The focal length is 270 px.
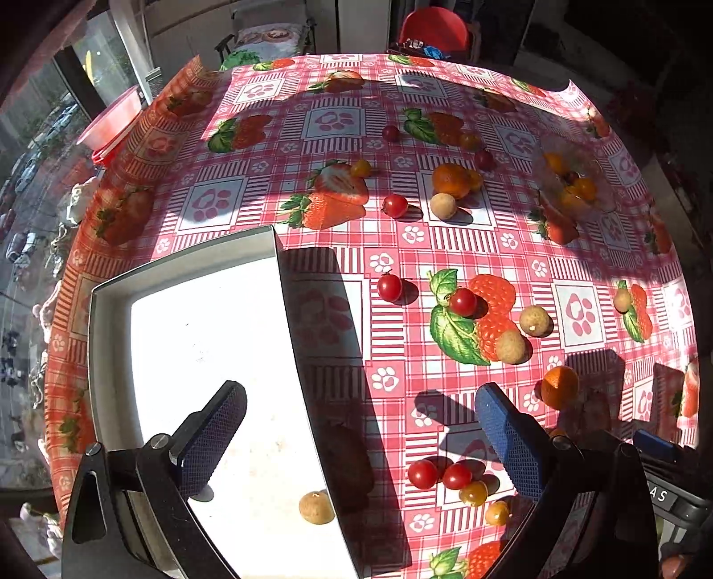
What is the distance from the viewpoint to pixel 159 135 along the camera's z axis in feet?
0.874

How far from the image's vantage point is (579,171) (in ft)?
0.807

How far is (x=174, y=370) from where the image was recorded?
189mm

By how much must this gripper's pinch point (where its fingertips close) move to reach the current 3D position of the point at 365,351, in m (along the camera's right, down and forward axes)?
(0.004, 0.001, 0.072)

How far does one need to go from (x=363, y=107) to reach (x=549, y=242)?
0.279m

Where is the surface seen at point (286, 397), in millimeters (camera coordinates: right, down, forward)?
(-53, 68, 188)

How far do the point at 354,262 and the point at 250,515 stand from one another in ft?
0.747

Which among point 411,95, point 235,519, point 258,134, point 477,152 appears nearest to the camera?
point 235,519

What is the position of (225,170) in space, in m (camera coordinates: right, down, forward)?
(-0.152, -0.150, 0.259)

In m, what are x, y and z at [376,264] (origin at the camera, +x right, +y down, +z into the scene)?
(0.014, -0.032, 0.224)

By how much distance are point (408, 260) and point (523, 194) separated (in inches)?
6.74

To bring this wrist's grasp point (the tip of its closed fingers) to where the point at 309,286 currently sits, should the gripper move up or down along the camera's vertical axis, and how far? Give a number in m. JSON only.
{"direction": "up", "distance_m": 0.048}

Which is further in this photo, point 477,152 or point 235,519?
point 477,152

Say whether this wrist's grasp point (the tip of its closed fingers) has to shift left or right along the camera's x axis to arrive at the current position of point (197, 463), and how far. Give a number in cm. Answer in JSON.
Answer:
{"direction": "left", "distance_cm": 4.9}

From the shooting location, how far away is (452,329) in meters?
0.208

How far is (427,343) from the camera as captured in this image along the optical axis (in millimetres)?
205

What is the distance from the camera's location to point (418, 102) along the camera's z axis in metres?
0.301

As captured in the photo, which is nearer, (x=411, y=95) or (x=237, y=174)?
(x=237, y=174)

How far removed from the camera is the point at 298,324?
208 mm

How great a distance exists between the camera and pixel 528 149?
0.281 m

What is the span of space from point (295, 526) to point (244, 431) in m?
0.087

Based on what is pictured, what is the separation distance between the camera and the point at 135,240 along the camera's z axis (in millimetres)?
232

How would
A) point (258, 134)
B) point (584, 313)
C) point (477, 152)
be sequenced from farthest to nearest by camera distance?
point (258, 134), point (477, 152), point (584, 313)

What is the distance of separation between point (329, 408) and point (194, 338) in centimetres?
12.4

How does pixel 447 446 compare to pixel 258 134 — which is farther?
pixel 258 134

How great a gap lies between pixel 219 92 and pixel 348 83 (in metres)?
0.224

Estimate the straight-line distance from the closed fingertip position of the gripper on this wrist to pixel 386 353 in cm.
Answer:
7.5
